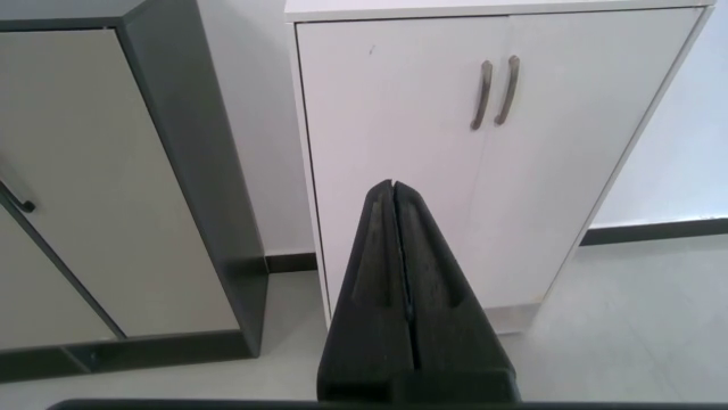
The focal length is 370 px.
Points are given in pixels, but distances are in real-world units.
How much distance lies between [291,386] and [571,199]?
28.83 inches

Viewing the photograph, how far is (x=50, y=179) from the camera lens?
1.735ft

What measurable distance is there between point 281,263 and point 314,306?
17.0 cm

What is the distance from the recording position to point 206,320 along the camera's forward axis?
31.46 inches

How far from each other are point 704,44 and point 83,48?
3.854ft

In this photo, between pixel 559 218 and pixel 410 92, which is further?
pixel 559 218

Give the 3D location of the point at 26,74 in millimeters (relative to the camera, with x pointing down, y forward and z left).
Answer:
(-156, 432, 389)

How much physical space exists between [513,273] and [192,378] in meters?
0.79

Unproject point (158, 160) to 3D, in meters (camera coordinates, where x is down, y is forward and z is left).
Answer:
(-0.070, 0.530, 0.289)

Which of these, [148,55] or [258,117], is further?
[258,117]

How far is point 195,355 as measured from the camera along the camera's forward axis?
912 mm

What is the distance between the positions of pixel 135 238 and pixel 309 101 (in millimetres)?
384

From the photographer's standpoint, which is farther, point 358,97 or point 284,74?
point 284,74

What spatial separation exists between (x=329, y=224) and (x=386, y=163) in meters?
0.15

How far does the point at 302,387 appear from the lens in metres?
0.89

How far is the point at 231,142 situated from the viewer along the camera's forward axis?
32.94 inches

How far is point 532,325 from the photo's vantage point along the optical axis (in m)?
1.01

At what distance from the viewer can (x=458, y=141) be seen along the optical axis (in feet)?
1.84

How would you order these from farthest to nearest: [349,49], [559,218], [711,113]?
[711,113] > [559,218] > [349,49]

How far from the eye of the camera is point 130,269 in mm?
669

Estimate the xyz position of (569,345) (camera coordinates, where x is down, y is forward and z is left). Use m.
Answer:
(0.355, 0.970, -0.541)

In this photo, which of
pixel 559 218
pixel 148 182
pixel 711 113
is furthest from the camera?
pixel 711 113

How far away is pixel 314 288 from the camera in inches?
42.04
